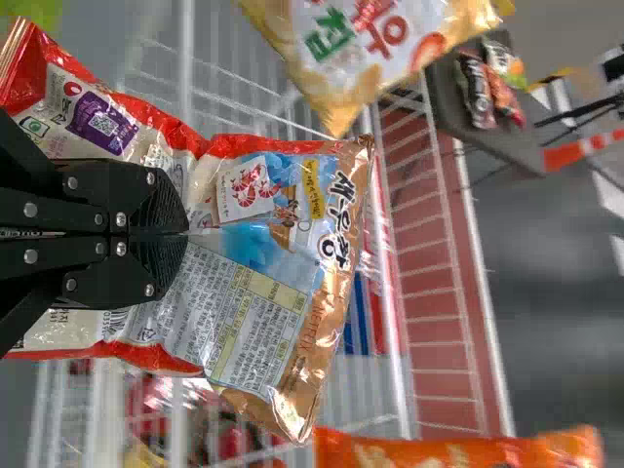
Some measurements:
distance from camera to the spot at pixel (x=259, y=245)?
0.6 ft

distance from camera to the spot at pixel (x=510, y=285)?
9.0 ft

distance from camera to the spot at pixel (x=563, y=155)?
11.1 ft

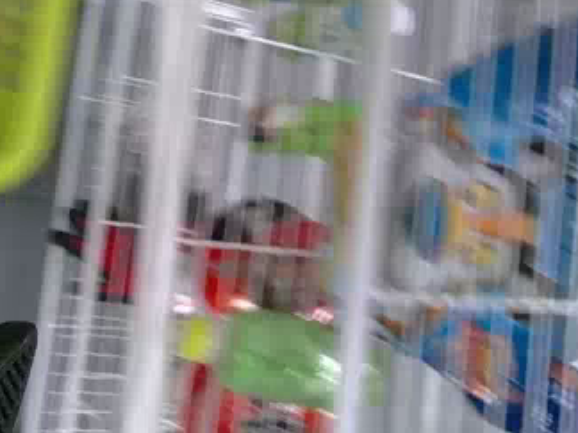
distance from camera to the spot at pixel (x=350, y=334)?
0.9 ft

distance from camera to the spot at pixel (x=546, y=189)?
1.4 ft

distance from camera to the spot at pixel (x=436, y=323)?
1.5 ft

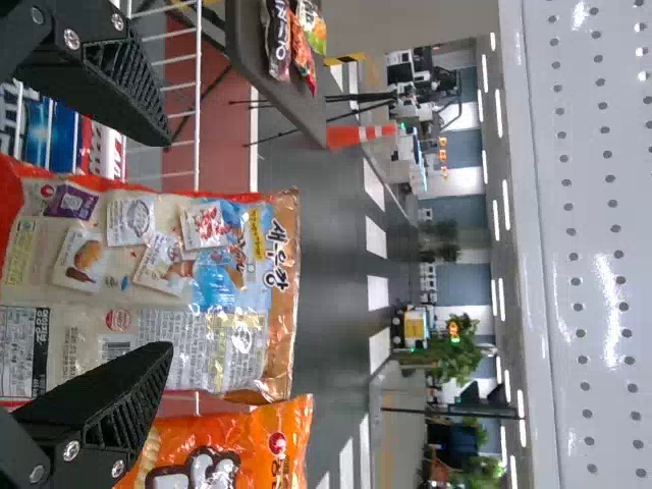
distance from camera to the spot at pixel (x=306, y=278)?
11.5 ft

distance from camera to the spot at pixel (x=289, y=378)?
1.0 ft

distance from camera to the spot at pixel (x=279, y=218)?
1.0 ft

